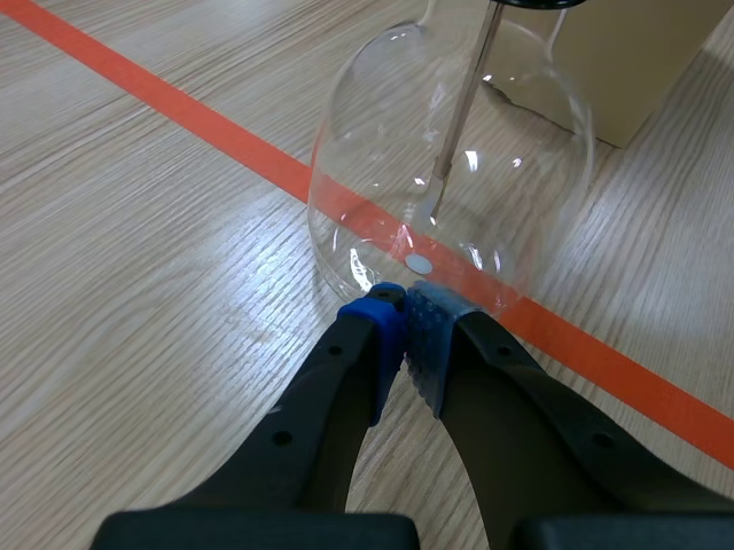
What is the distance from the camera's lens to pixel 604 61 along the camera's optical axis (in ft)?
0.766

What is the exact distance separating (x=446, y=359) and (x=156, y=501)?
0.105m

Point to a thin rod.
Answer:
(458,127)

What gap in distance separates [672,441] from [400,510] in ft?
0.347

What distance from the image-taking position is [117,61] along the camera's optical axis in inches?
10.10

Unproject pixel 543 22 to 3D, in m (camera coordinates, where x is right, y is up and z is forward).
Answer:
(0.092, 0.140, 0.237)

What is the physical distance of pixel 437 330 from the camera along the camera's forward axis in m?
0.105

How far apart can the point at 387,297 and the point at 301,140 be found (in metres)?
0.147

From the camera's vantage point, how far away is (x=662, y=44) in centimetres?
21.6

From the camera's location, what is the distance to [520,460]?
0.078 metres

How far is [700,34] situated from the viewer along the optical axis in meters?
0.206

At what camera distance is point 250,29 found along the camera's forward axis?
287 mm

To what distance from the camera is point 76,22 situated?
27.3 centimetres

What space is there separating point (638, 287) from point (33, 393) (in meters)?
0.246

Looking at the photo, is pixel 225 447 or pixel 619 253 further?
pixel 619 253

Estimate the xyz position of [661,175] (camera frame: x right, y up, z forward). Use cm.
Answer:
(16.2, 6.1, 25.0)

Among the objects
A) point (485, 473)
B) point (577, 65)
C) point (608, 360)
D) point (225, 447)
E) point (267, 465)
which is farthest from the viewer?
point (577, 65)
